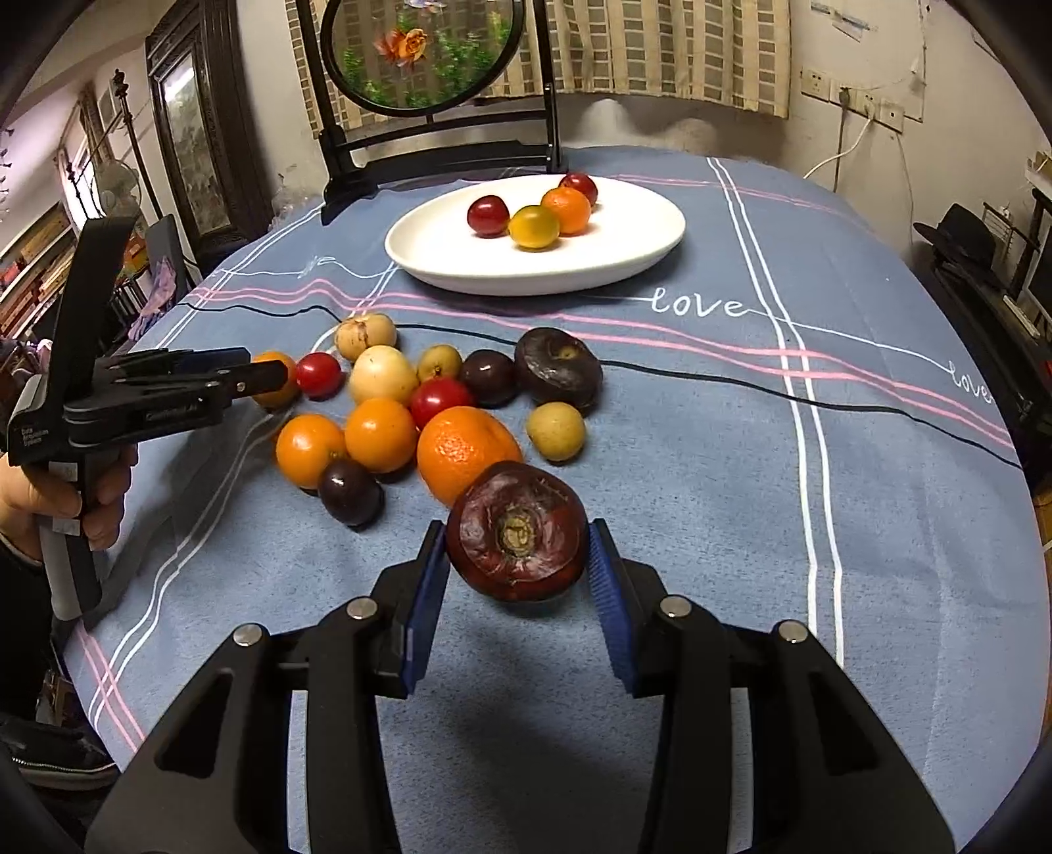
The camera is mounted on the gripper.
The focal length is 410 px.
I'd like to know the width of the pale yellow fruit at (x=557, y=431). (in centimeters) Answer in a sentence.
The width of the pale yellow fruit at (x=557, y=431) is 2.4 centimetres.
Now find how far the orange fruit at (x=461, y=440) is from the dark purple fruit at (x=487, y=372). (in centimeters) Answer in a sentence.
A straight line from the dark purple fruit at (x=487, y=372) to the orange fruit at (x=461, y=440) would be 6.0 centimetres long.
how far is the pale yellow fruit at (x=557, y=431) from the blue cloth at (x=520, y=745) in real life
(in centimeters) Answer in a sentence.
The estimated distance from the pale yellow fruit at (x=557, y=431) to the blue cloth at (x=520, y=745) is 12.6 centimetres.
